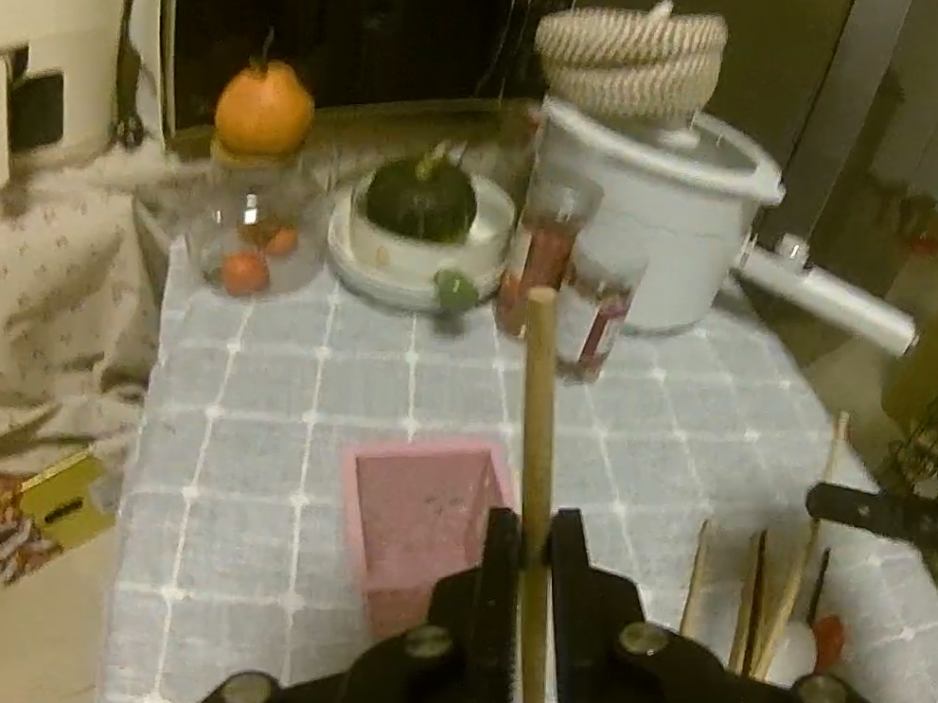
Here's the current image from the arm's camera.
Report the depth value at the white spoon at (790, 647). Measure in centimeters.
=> 31.5 cm
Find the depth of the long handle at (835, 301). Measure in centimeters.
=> 51.3 cm
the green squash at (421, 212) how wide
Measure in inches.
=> 3.8 in
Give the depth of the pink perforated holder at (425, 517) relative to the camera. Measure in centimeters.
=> 30.8 cm
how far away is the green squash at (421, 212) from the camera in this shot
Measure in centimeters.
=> 46.5 cm
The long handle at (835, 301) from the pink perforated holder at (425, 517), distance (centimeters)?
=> 43.8 cm
